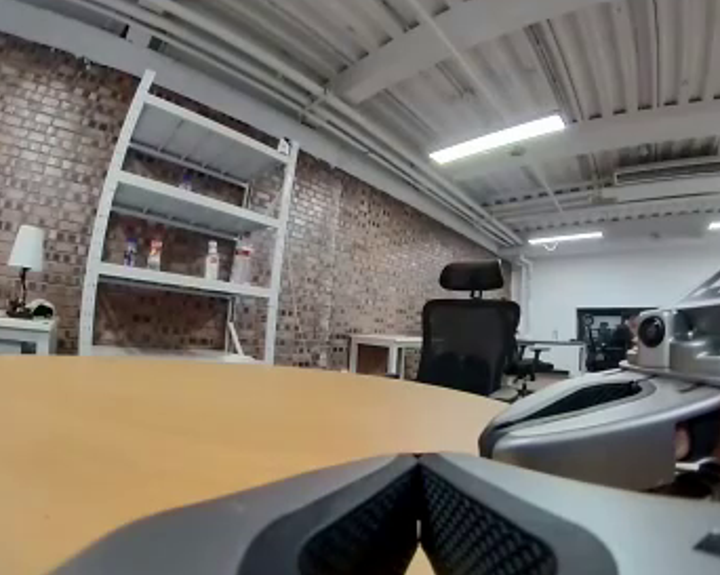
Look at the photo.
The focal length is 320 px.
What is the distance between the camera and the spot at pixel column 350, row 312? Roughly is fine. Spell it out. three hundred twenty-six centimetres
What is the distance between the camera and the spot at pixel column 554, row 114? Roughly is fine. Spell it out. one hundred eighty-six centimetres
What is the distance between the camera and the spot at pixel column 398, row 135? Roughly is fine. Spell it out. three hundred thirty-three centimetres
